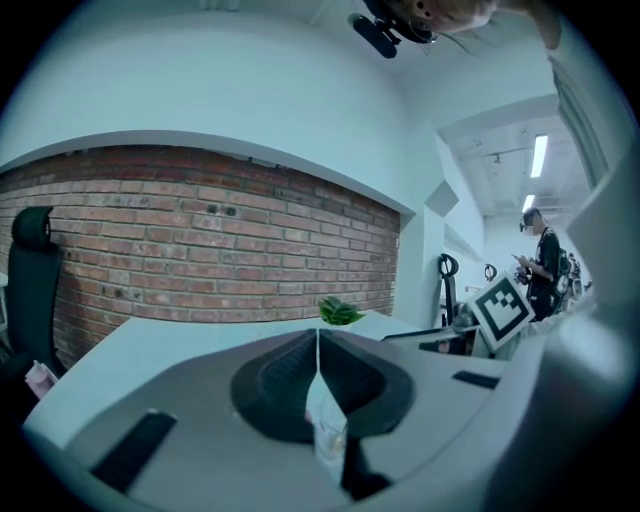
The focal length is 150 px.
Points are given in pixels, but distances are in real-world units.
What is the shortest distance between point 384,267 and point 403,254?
0.188 metres

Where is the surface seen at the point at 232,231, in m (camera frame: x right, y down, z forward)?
(-0.332, -0.091, 0.523)

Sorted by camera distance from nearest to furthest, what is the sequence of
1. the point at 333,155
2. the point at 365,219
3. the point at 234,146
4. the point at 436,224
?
the point at 234,146, the point at 333,155, the point at 365,219, the point at 436,224

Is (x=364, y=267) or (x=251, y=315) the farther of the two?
(x=364, y=267)

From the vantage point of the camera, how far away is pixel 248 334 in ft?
1.541

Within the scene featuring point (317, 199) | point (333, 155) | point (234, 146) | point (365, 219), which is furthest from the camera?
point (365, 219)

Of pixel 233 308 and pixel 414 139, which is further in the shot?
pixel 414 139

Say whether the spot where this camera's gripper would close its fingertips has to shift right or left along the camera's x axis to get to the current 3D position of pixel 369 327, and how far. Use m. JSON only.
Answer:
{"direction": "right", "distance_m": 0.215}

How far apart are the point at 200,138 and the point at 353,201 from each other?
2.473ft

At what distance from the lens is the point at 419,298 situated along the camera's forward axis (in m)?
0.851

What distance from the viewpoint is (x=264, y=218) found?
582mm

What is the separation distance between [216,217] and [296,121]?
0.498 m

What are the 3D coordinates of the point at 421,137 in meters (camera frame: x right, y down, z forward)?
(0.757, -0.881, 0.826)

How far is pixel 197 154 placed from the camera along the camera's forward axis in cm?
43.1

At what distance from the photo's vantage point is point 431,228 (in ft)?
2.978

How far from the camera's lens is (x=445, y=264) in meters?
0.901

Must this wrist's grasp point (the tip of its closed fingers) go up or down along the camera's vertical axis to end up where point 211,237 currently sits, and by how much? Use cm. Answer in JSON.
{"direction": "up", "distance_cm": 11.9}

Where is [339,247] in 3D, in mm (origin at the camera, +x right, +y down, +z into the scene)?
(99, -40, 763)

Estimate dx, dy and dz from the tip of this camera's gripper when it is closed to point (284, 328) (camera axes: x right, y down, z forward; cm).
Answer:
(-14.8, 23.6, 44.4)

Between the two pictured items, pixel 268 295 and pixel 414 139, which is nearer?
pixel 268 295

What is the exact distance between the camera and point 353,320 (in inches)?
17.68

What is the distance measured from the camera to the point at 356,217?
0.817m

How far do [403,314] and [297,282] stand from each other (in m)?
0.776

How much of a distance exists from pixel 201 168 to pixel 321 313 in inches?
27.62

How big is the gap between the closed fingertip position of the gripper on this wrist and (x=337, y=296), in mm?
675

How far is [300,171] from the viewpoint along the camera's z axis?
649 mm

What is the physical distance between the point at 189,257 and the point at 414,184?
1.327 metres
